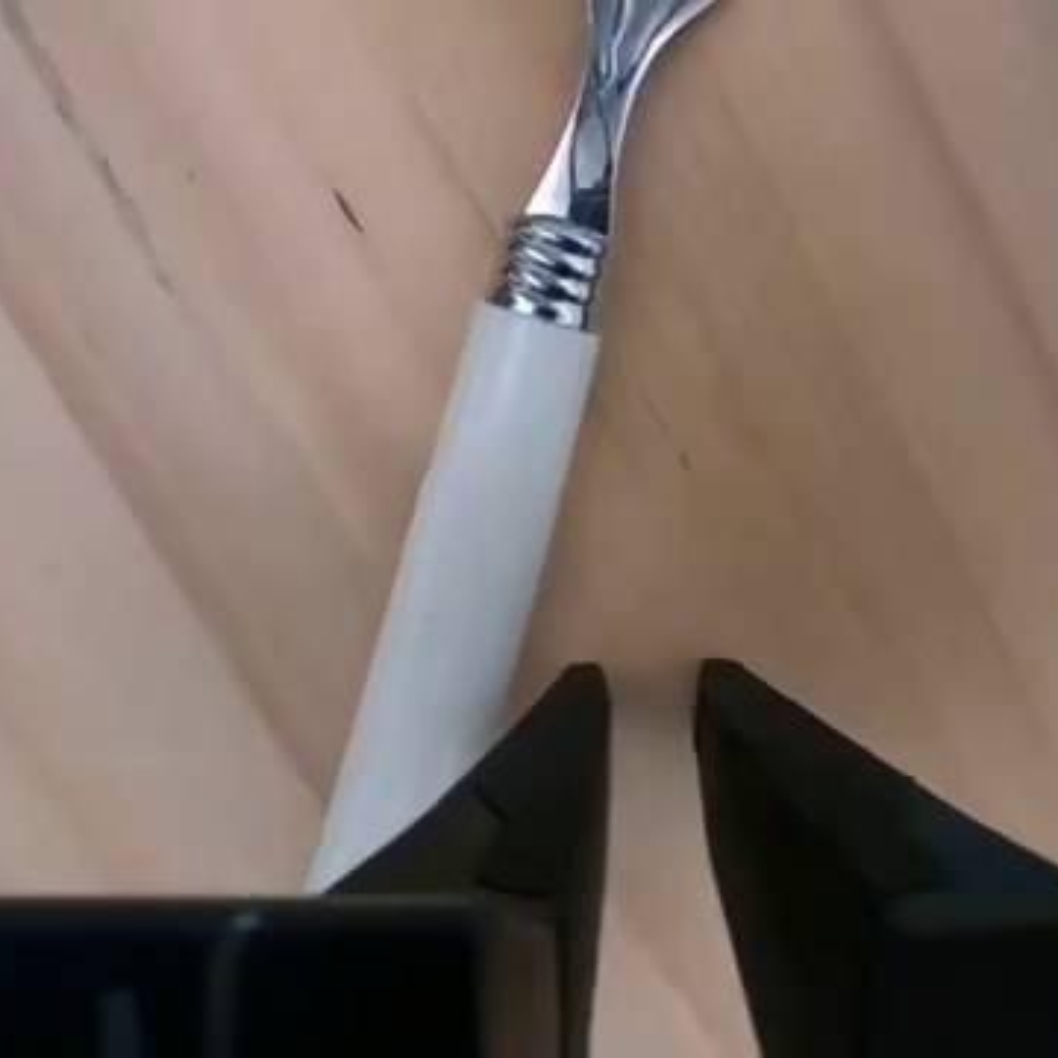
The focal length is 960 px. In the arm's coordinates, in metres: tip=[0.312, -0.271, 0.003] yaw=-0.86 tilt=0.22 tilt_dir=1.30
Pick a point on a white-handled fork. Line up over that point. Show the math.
White-handled fork: at (492, 504)
Going straight down, the gripper lands at: (664, 687)
Error right in the image ≈ -0.018 m
Error up in the image ≈ 0.022 m
Image right, in the arm's axes = (cos(yaw), sin(yaw)) = (cos(-0.86), sin(-0.86)) = (0.652, -0.758)
Image up, in the arm's axes = (-sin(yaw), cos(yaw)) = (0.758, 0.652)
Move = error right * image right + error up * image up = -0.018 * (0.652, -0.758) + 0.022 * (0.758, 0.652) = (0.005, 0.028) m
Target = tip + move = (0.312, -0.271) + (0.005, 0.028) = (0.317, -0.243) m
Distance to move = sqrt(0.005^2 + 0.028^2) = 0.028 m
Already lined up (within 0.02 m)? 0.028 >= 0.02, so no
